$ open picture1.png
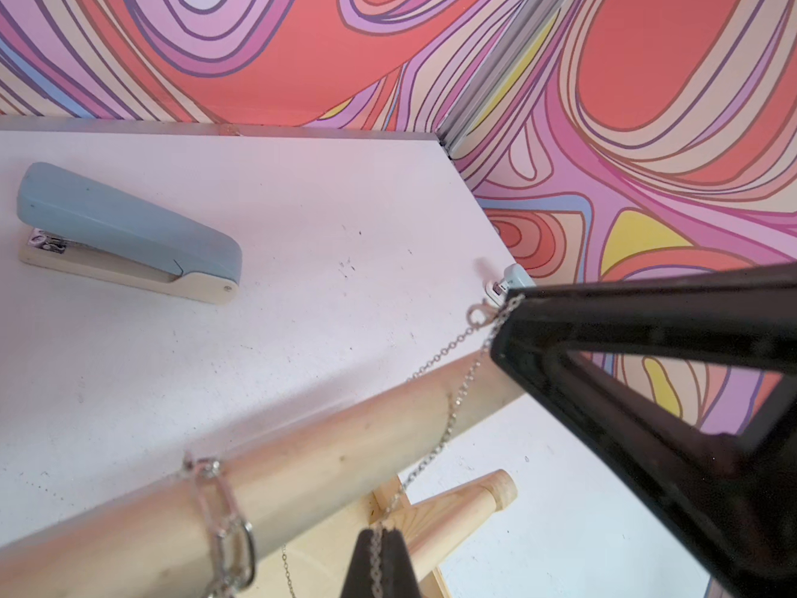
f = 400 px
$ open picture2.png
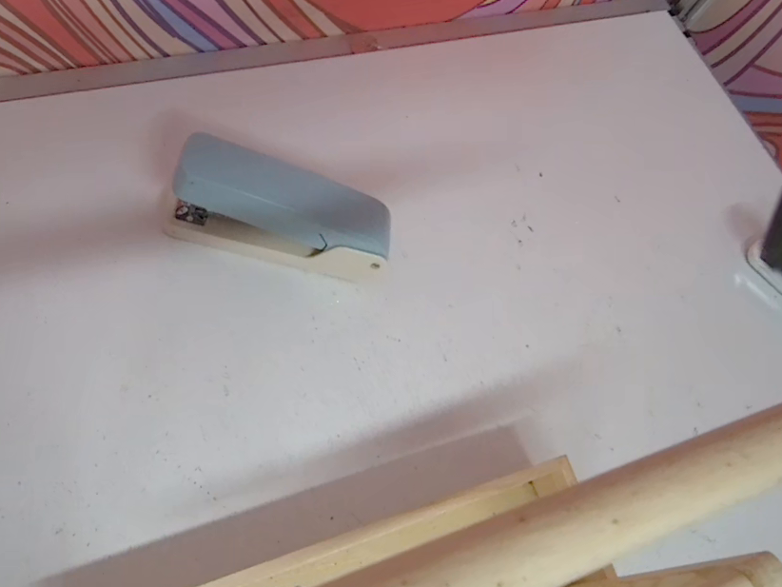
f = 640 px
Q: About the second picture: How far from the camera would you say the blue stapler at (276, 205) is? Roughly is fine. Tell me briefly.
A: The camera sees the blue stapler at (276, 205) at a depth of 16 inches.
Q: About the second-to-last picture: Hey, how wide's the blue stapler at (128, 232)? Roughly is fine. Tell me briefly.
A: Width-wise, the blue stapler at (128, 232) comes in at 3 inches.
